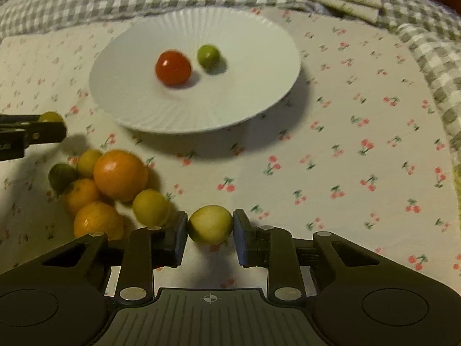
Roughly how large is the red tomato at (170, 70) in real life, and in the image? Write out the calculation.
True size ≈ 3.6 cm
Opposite edges: (160, 81), (185, 56)
Size in the image = √((185 − 160)² + (81 − 56)²) = 35 px
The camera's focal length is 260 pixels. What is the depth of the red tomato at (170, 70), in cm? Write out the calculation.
Distance from the camera = focal length × true size ÷ size in the image = 260 × 3.6 ÷ 35 = 26.7 cm
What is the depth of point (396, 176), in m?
0.181
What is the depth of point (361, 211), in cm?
17.3
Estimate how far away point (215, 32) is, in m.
0.299
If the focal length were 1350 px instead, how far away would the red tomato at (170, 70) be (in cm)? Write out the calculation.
Distance from the camera = focal length × true size ÷ size in the image = 1350 × 3.6 ÷ 35 = 138.9 cm
